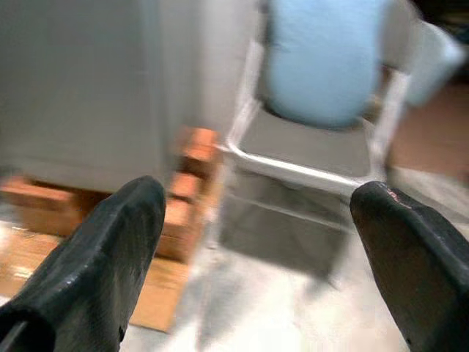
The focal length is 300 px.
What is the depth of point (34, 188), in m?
0.885
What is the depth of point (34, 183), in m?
0.899
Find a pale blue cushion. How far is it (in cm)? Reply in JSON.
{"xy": [319, 42], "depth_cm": 78.1}
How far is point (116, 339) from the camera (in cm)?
7.0
